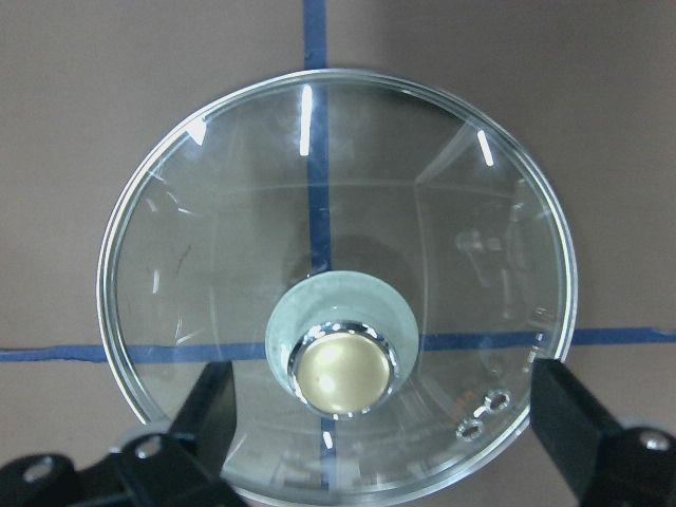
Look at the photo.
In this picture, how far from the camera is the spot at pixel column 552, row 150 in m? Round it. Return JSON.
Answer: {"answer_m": 0.24}
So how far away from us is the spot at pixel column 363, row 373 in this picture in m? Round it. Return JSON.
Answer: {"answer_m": 0.18}
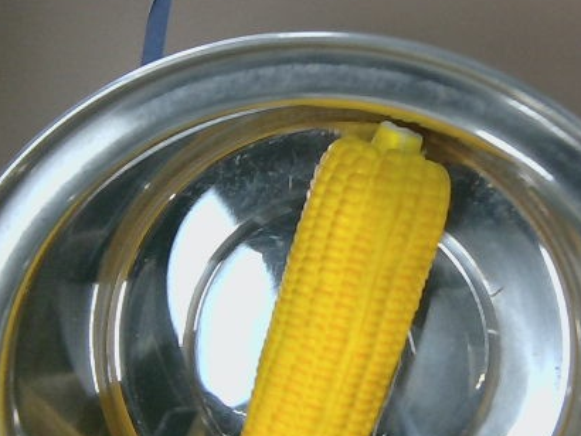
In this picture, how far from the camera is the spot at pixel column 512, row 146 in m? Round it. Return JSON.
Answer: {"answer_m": 0.18}
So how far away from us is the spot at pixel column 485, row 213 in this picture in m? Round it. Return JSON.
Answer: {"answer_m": 0.25}
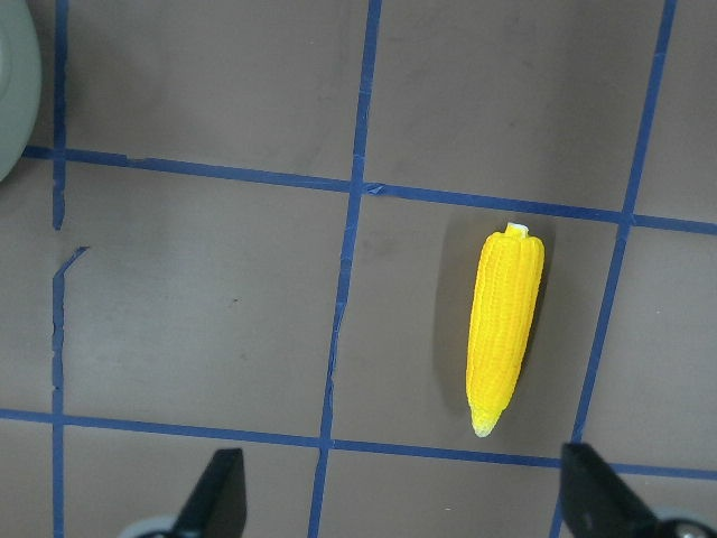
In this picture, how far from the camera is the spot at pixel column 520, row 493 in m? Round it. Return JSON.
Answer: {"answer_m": 0.51}
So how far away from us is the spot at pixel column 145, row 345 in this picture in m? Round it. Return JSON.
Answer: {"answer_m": 0.46}
